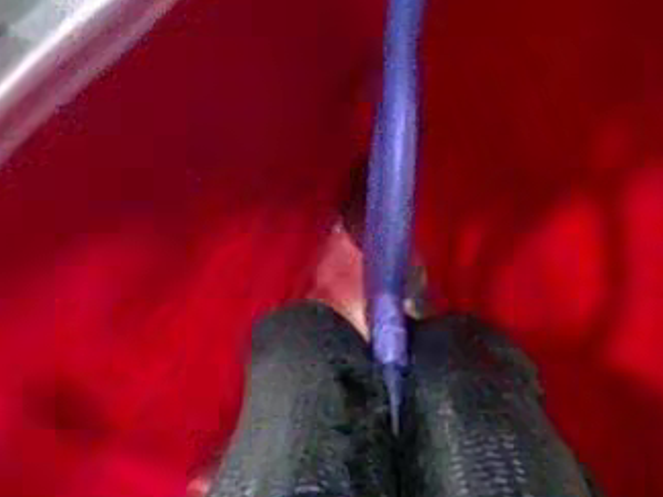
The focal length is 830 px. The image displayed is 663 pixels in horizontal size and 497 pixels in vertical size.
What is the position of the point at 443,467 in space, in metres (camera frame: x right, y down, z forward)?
(0.009, 0.018, 0.067)

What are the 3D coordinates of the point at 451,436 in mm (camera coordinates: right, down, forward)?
(10, 16, 69)

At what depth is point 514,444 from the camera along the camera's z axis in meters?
0.067

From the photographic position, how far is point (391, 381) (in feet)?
0.262

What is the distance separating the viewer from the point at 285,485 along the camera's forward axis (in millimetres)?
63

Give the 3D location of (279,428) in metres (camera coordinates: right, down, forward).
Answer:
(-0.004, 0.015, 0.069)

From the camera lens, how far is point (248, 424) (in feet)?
0.235

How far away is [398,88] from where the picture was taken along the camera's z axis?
0.313 ft

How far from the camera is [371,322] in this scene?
0.286ft

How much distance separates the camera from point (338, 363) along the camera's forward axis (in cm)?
7.8

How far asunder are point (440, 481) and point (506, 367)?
0.016m

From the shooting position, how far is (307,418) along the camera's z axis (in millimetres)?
69

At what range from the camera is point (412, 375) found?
8.0 centimetres
